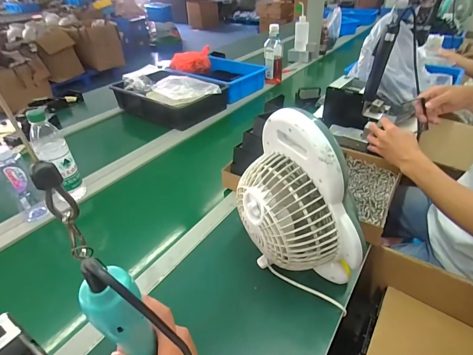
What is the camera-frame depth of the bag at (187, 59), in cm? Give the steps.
Edge pixels: (169, 66), (210, 62)
Physical size across the view: about 19.5 cm
Apparent size = sqrt((210 - 169)^2 + (66 - 62)^2) = 41 px
Focal length: about 290 px
Distance = focal length * physical size / apparent size = 290 * 19.5 / 41 = 137.9 cm
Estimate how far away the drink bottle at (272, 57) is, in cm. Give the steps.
Edge pixels: (273, 23), (273, 84)
Physical size across the view: about 27.8 cm
Apparent size = 84 - 23 = 61 px
Distance = focal length * physical size / apparent size = 290 * 27.8 / 61 = 132.2 cm
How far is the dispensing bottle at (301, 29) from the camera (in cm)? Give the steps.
Edge pixels: (302, 3), (300, 51)
Physical size across the view: about 26.7 cm
Apparent size = sqrt((302 - 300)^2 + (51 - 3)^2) = 48 px
Distance = focal length * physical size / apparent size = 290 * 26.7 / 48 = 161.3 cm
